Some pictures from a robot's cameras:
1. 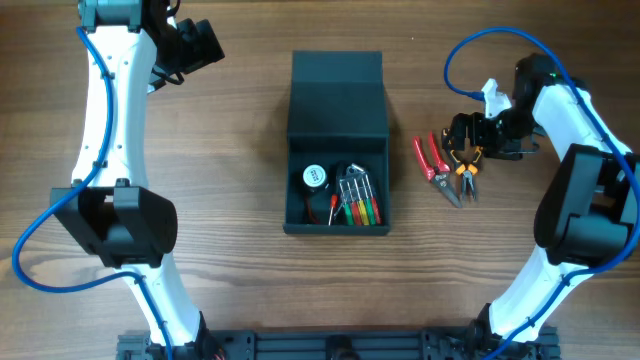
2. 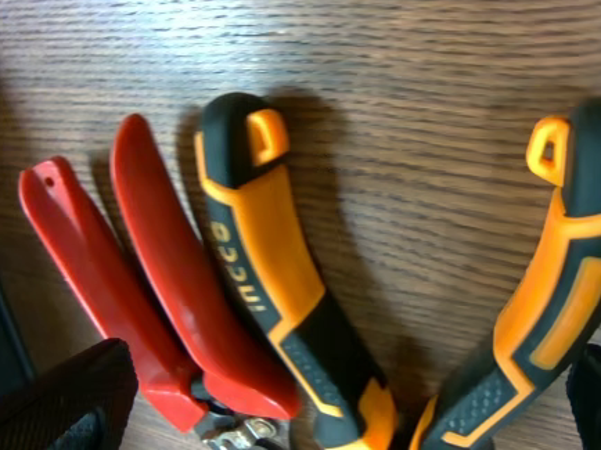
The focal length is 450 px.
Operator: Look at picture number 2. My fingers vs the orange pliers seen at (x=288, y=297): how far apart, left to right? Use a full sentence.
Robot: Compared with the fingertips, the orange pliers seen at (x=288, y=297) sits off to the side by 14 mm left.
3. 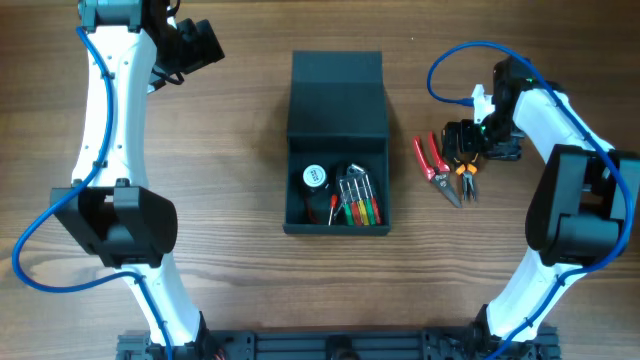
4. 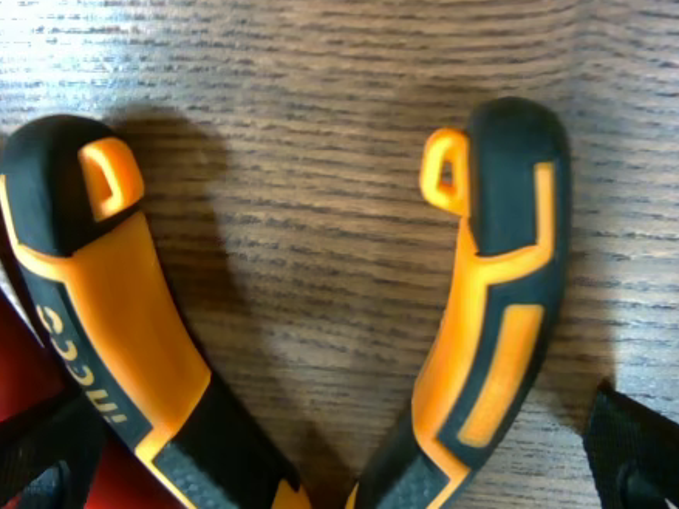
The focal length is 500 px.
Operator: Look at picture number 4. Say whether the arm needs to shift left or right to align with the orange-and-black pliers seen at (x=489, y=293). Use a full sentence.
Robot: The lateral correction needed for the orange-and-black pliers seen at (x=489, y=293) is to the right.
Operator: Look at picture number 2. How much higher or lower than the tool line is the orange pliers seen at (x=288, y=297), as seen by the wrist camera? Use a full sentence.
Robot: From the hand camera's perspective, the orange pliers seen at (x=288, y=297) is offset from the gripper centerline by 10 mm up.
